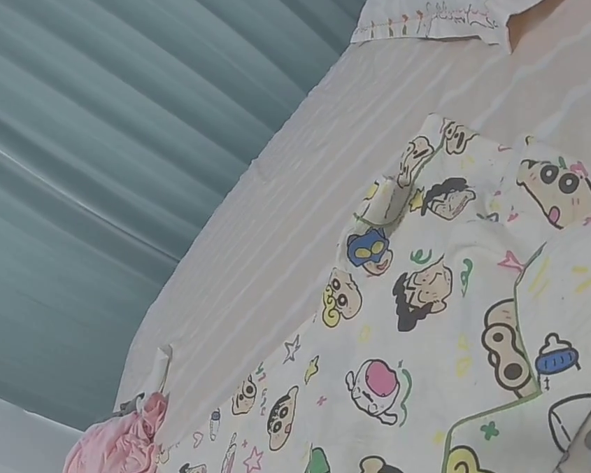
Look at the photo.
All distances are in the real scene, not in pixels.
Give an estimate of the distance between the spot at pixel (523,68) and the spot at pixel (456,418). 31 cm
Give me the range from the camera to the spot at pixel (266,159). 108 cm
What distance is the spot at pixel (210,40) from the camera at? 138 cm
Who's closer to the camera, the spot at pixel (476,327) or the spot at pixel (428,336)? the spot at pixel (476,327)
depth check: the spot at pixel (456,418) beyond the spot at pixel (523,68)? no
